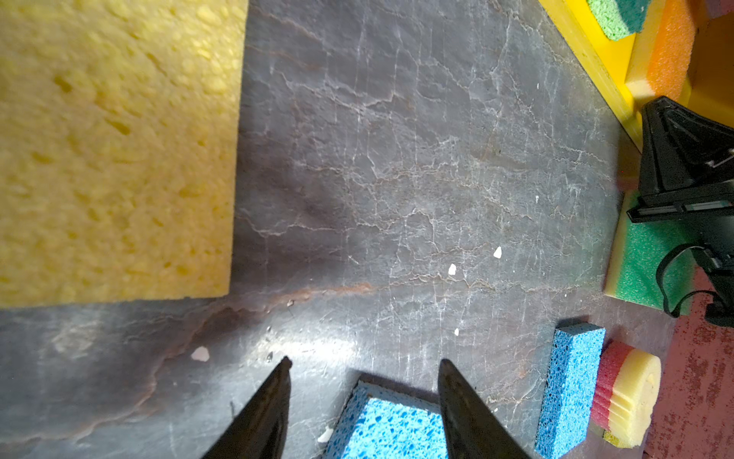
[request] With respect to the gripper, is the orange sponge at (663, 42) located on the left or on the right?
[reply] right
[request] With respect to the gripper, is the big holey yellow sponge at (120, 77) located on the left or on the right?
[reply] left
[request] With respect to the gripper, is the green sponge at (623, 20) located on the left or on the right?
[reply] right
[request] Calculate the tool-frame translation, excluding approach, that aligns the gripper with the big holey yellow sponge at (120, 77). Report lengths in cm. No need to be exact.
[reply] left: 7 centimeters; up: 9 centimeters
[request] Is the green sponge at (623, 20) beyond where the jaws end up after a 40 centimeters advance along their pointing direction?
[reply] no
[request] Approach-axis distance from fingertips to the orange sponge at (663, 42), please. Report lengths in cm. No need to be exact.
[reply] 20 centimeters
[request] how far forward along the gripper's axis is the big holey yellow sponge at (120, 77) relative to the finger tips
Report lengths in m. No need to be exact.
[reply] 0.02 meters
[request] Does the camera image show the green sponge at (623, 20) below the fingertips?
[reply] no
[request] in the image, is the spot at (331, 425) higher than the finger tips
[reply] no
